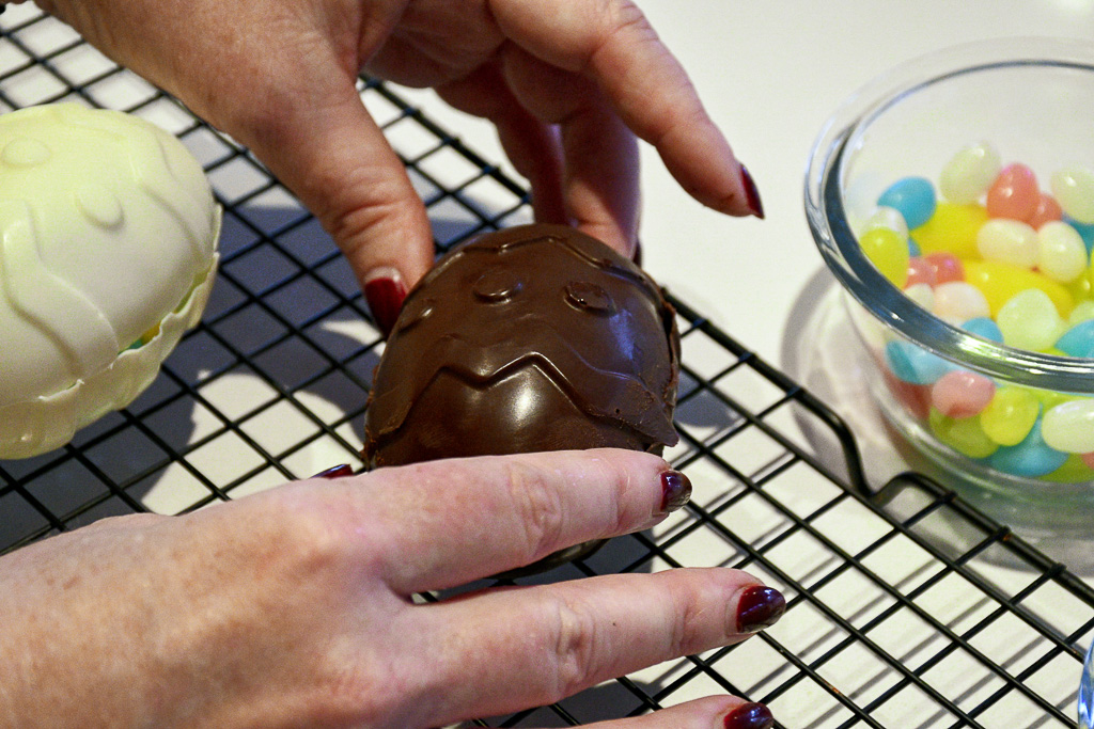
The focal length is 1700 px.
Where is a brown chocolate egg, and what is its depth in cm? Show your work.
Location: (526, 355)
Opposite edges: (374, 389), (673, 322)
Span in the image = sqrt((673 - 374)^2 + (389 - 322)^2) = 306 px
Physical span ≈ 6.4 cm
Depth = focal length * physical span / span in the image = 1700 * 6.4 / 306 = 35.6 cm
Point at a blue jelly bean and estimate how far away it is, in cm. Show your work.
Location: (1028, 457)
Opposite edges: (988, 461), (1066, 454)
Span in the image = sqrt((1066 - 988)^2 + (461 - 454)^2) = 78 px
Physical span ≈ 1.8 cm
Depth = focal length * physical span / span in the image = 1700 * 1.8 / 78 = 39.2 cm
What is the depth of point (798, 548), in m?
0.391
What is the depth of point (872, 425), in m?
0.427
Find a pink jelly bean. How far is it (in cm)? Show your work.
Location: (962, 394)
Opposite edges: (931, 398), (995, 389)
Span in the image = sqrt((995 - 931)^2 + (398 - 389)^2) = 65 px
Physical span ≈ 1.5 cm
Depth = focal length * physical span / span in the image = 1700 * 1.5 / 65 = 39.2 cm
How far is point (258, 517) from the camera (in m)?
0.304
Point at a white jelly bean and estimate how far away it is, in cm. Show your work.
Location: (1030, 320)
Opposite edges: (999, 308), (1062, 332)
Span in the image = sqrt((1062 - 999)^2 + (332 - 308)^2) = 67 px
Physical span ≈ 1.6 cm
Depth = focal length * physical span / span in the image = 1700 * 1.6 / 67 = 40.6 cm
